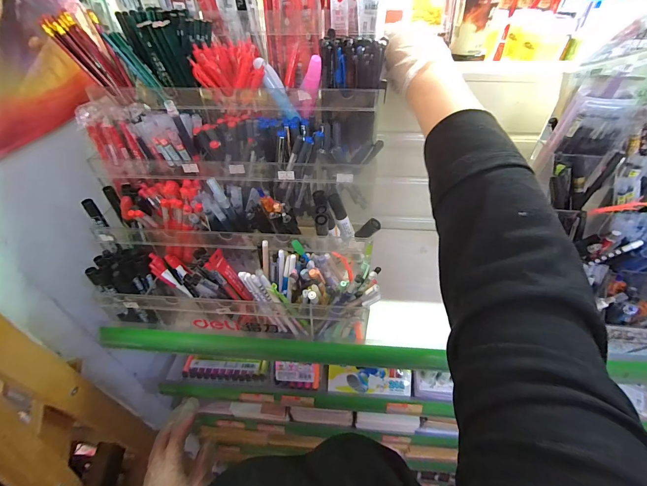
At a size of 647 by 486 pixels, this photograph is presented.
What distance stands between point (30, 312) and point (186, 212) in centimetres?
26.3

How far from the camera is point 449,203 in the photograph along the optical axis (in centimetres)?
29.6

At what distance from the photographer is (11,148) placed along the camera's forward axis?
368 millimetres

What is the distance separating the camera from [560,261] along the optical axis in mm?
229

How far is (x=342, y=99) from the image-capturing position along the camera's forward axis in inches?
15.11

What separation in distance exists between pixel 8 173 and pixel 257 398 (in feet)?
1.76

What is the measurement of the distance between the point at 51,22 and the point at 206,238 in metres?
0.32

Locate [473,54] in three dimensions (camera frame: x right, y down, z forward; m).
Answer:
(0.273, -0.343, 0.546)

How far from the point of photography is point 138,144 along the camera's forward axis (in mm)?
397

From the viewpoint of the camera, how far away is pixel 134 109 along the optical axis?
0.40 metres

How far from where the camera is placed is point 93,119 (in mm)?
385

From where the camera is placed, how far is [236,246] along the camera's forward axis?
1.419ft

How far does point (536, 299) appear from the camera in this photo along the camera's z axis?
0.702ft

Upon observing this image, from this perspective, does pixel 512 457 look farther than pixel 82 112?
No

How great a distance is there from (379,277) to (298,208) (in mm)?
323

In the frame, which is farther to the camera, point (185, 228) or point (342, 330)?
point (342, 330)

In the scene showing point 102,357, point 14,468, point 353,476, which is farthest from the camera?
point 102,357

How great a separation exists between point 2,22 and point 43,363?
40.6 cm

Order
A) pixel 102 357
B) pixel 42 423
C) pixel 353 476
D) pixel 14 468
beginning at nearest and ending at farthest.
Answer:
pixel 353 476 → pixel 14 468 → pixel 42 423 → pixel 102 357

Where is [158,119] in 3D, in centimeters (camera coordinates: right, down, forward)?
(-21.9, -16.4, 39.9)

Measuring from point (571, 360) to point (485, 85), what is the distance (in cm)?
42.5

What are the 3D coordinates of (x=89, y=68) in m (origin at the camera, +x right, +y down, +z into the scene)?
(-0.318, -0.237, 0.407)

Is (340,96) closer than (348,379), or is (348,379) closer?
(340,96)
